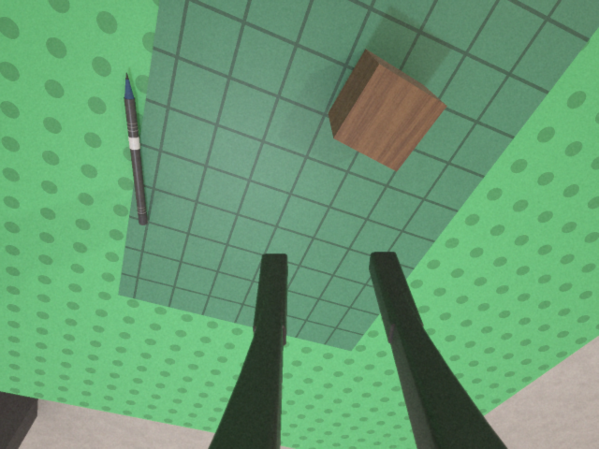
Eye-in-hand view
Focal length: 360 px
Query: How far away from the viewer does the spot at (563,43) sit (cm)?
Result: 23.3 cm
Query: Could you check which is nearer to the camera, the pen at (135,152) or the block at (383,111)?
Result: The block
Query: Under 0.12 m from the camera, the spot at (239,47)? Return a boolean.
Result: False
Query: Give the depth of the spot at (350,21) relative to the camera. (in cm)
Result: 22.5 cm
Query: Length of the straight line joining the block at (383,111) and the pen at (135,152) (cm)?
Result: 18.1 cm
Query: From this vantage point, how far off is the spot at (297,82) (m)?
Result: 0.246 m
